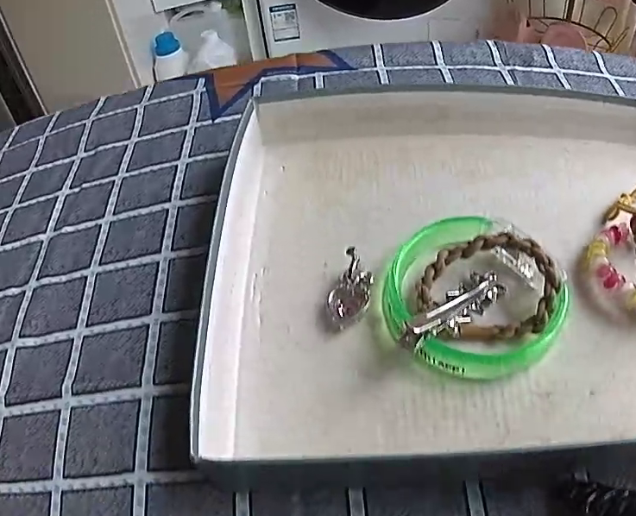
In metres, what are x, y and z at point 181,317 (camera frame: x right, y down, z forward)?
(-0.064, 0.026, 0.243)

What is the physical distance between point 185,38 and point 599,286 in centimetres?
128.5

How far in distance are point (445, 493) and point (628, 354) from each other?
0.10 m

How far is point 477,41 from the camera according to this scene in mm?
376

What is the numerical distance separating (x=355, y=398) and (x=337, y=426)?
0.53 inches

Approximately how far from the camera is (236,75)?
1.246ft

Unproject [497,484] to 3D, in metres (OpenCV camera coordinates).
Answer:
(0.065, 0.080, 0.172)

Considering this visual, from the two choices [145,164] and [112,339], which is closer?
[112,339]

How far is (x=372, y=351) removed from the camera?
0.21m

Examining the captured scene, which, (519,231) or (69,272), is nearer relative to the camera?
(519,231)

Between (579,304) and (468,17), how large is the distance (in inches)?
51.71

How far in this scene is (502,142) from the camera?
29.8 centimetres

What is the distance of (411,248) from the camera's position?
0.23 meters

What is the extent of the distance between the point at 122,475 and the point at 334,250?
0.14 meters

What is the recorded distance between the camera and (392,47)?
0.38m

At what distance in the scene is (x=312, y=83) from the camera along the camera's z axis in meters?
0.36

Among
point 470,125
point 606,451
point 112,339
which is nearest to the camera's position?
point 606,451

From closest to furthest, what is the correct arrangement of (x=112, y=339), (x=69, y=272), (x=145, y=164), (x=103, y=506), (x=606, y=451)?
(x=606, y=451), (x=103, y=506), (x=112, y=339), (x=69, y=272), (x=145, y=164)

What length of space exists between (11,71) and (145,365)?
3.267 feet

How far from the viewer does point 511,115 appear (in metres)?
0.29

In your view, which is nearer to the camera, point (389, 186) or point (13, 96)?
point (389, 186)

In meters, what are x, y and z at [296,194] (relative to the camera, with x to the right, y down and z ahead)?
(-0.012, -0.034, 0.284)

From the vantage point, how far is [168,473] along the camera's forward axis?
7.57 inches
